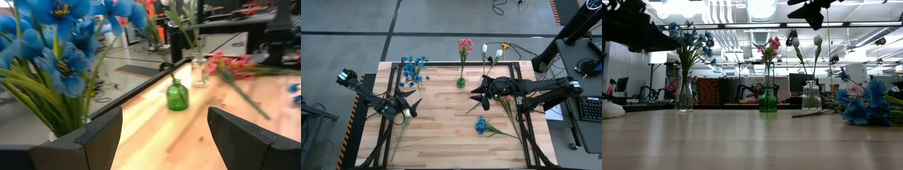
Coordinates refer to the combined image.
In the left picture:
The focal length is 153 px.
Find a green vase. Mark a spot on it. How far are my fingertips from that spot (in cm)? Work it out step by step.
Where the fingertips would meet: pixel (165, 113), depth ≈ 11.0 cm
Green vase: pixel (178, 96), depth ≈ 41.6 cm
Forward = object depth - fingertip depth = 41.6 - 11.0 = 30.6 cm
Right of the fingertips ≈ 6.1 cm
Down from the fingertips ≈ 0.7 cm
Straight-line distance = √(forward² + right² + down²) = √(30.6² + 6.1² + 0.7²) = 31.2 cm
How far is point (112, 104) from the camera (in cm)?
48.6
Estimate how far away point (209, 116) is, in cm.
10.5
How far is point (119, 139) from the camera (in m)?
0.098
